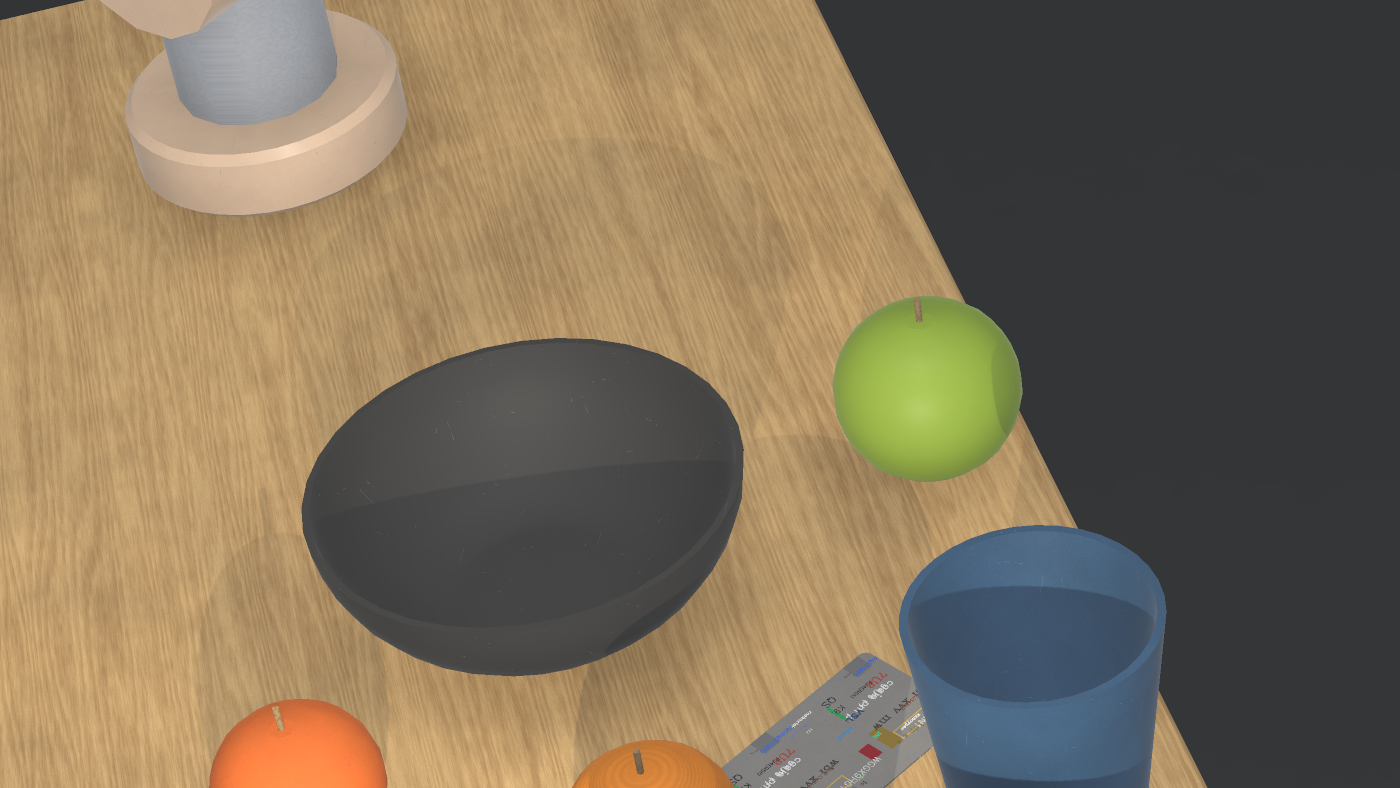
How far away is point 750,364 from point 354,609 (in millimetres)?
241

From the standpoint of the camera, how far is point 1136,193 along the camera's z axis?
2983mm

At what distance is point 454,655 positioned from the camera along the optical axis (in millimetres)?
1247

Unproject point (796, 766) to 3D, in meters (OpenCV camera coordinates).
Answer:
(0.035, 0.136, 1.240)

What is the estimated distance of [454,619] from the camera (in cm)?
132.1

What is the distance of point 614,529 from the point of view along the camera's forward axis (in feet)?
4.426

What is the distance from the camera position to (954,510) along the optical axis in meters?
1.338

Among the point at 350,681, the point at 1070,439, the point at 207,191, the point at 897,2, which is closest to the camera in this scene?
the point at 350,681

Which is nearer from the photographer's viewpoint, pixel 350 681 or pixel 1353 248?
pixel 350 681

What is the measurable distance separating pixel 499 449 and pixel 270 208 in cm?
24.0

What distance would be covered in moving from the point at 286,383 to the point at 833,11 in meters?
1.875

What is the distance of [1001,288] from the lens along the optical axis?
290.4 cm

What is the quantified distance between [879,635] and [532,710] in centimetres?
13.4

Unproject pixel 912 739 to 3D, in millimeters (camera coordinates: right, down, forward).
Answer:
(78, 126, 1243)

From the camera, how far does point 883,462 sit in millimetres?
1329

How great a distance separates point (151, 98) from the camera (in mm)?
1583

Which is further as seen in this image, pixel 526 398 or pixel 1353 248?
pixel 1353 248
